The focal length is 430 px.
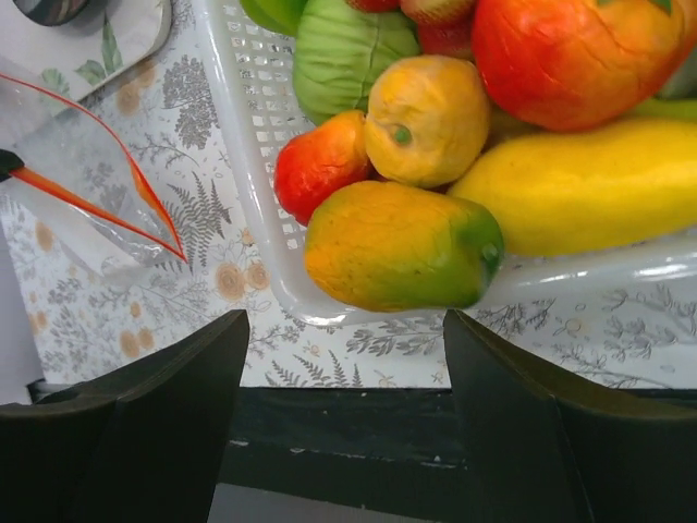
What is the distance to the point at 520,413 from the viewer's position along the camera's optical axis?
0.09m

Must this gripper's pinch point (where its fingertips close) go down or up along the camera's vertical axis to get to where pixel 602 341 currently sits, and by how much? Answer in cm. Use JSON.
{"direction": "down", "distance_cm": 3.1}

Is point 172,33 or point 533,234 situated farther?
point 172,33

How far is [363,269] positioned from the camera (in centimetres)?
18.6

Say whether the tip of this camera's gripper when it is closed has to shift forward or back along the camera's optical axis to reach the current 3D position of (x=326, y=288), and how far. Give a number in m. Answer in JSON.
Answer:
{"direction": "forward", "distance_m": 0.060}

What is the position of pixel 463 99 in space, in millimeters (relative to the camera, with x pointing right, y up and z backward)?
(48, 70, -178)

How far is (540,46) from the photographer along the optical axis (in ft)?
0.47

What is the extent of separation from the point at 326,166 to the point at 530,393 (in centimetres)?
17.7

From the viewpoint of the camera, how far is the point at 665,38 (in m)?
0.13

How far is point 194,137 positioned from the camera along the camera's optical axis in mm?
430

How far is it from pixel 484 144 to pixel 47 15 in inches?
20.12

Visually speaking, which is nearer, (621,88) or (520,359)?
(520,359)

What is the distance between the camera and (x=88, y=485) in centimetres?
6.2

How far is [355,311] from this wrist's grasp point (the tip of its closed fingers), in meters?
0.10

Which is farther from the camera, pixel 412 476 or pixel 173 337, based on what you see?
pixel 173 337

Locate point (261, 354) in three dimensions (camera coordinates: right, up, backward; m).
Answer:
(-0.089, -0.090, -0.438)

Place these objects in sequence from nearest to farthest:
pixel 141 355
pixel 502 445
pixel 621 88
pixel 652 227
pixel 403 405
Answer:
pixel 502 445
pixel 621 88
pixel 652 227
pixel 403 405
pixel 141 355

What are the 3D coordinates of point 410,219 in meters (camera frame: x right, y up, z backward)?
(0.025, 0.019, -0.172)

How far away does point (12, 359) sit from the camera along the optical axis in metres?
0.70

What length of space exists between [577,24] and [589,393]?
0.12 m

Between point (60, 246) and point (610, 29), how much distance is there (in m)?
0.67

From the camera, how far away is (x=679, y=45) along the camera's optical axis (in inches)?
5.30

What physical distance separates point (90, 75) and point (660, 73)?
1.800 feet

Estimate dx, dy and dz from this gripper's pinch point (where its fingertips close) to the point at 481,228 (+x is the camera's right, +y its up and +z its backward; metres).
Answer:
(0.053, 0.034, -0.017)

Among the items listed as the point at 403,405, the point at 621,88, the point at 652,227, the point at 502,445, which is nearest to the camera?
the point at 502,445

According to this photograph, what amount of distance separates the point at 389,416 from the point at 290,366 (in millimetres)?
109

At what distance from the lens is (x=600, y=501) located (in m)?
0.06
